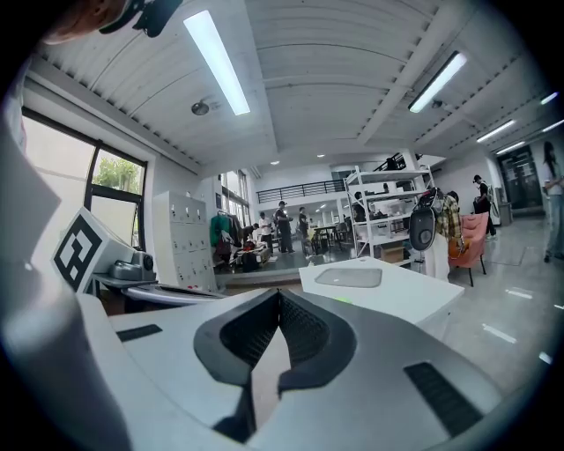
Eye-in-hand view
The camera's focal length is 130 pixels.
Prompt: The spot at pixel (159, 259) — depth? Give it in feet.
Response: The camera depth at the spot at pixel (159, 259) is 4.8 feet.

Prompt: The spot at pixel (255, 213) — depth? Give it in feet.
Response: The camera depth at the spot at pixel (255, 213) is 15.3 feet.

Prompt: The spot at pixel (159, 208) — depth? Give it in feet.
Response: The camera depth at the spot at pixel (159, 208) is 4.9 feet.

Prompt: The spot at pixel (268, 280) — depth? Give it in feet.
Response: The camera depth at the spot at pixel (268, 280) is 7.9 feet.

